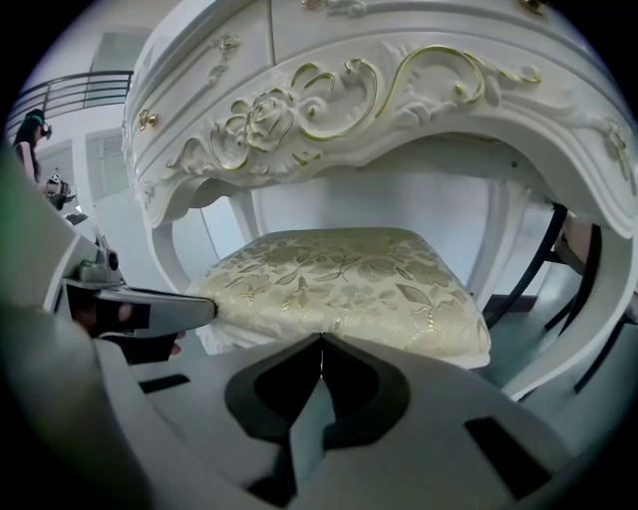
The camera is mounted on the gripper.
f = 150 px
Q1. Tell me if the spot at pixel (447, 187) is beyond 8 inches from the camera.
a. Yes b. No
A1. a

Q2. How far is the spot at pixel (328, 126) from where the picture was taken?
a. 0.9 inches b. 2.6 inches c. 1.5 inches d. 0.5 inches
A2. b

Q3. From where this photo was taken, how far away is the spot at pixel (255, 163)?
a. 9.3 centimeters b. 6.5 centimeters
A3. a

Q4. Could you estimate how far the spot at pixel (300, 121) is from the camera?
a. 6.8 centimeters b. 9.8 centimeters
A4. a

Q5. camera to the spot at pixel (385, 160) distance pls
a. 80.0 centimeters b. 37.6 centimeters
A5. b

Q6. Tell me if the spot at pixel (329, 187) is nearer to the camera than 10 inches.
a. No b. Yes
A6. a

